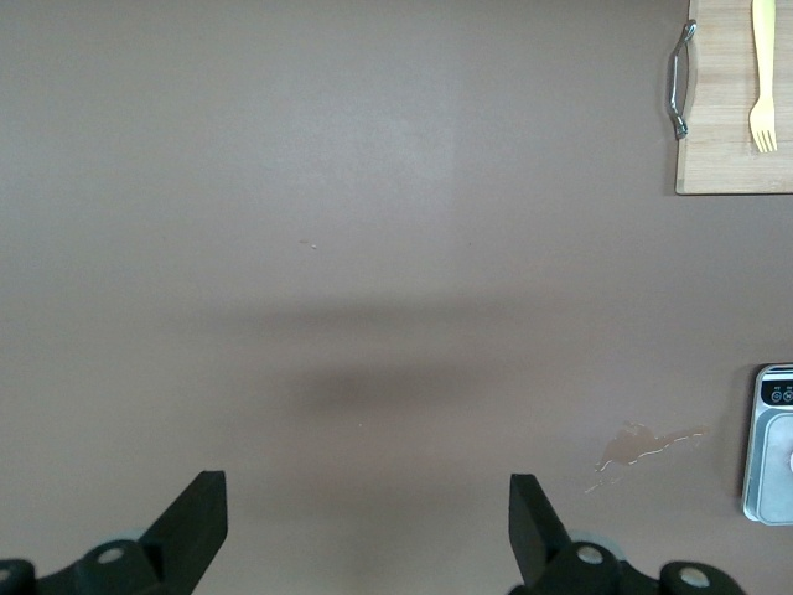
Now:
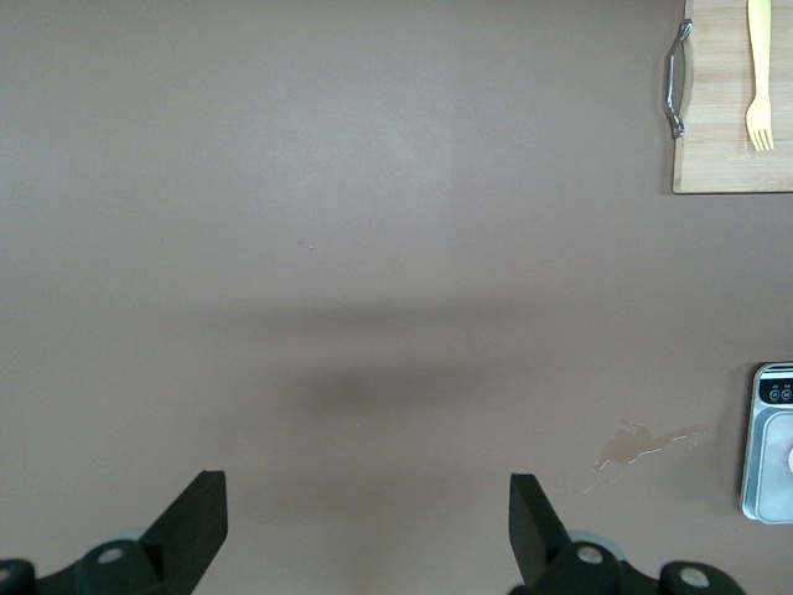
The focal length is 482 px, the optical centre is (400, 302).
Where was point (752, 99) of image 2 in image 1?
[756, 100]
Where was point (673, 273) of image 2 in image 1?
[675, 274]
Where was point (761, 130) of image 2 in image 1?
[764, 131]
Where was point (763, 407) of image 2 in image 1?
[765, 408]
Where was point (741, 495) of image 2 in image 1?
[742, 496]
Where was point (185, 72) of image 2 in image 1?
[188, 71]
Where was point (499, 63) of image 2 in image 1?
[503, 63]
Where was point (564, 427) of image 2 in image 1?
[565, 427]
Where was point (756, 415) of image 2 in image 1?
[758, 417]
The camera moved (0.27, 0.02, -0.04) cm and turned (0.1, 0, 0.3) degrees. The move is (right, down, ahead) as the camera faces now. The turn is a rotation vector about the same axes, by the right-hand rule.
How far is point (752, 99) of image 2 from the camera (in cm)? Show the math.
Same point in image 1: (756, 100)
Lens distortion: small
Without the rotation = (756, 100) rotated by (-0.1, 0, -0.3) degrees = (755, 99)
Disparity in x = 755 - 752 = 3 px, too small to triangulate
Depth by eye: about 50.5 cm
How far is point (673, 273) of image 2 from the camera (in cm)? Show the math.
Same point in image 1: (675, 274)
Lens distortion: small
Without the rotation = (675, 274) rotated by (-0.1, 0, -0.3) degrees = (675, 273)
Disparity in x = 675 - 673 = 2 px, too small to triangulate
Depth by eye: about 55.1 cm
